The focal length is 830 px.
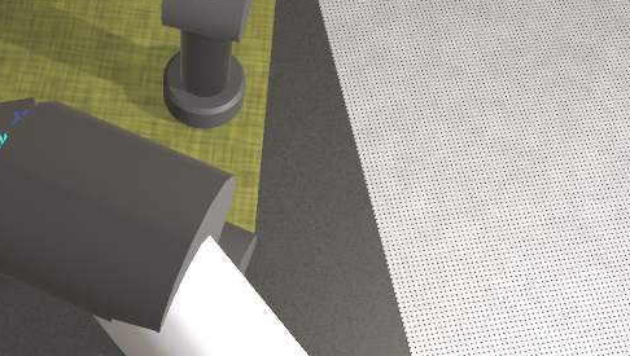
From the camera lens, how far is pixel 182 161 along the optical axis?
37.8 centimetres

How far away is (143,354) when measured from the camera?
1.211 feet

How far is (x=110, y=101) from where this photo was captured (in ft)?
2.700

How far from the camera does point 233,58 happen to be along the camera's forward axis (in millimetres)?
825

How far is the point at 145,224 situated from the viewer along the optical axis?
349mm

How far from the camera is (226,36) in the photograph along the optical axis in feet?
2.294

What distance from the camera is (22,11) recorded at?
2.808ft

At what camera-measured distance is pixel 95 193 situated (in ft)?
1.155

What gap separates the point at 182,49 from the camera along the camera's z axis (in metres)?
0.756
